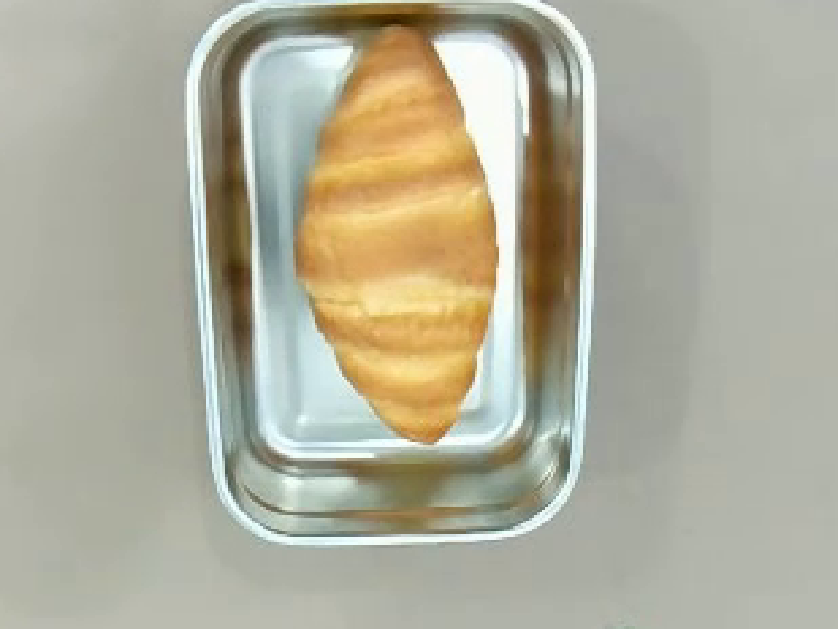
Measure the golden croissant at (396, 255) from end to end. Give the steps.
True size ≈ 12.4 cm
Edge pixels: (370, 402), (434, 50)
Size in pixels = √((434 − 370)² + (402 − 50)²) = 358 px
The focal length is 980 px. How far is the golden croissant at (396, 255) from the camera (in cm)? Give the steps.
Distance = focal length × true size ÷ size in pixels = 980 × 12.4 ÷ 358 = 33.9 cm
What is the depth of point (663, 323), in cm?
36.6
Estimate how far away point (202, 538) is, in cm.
40.6
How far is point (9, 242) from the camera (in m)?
0.365
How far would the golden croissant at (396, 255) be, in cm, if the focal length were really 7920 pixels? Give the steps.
Distance = focal length × true size ÷ size in pixels = 7920 × 12.4 ÷ 358 = 274.3 cm
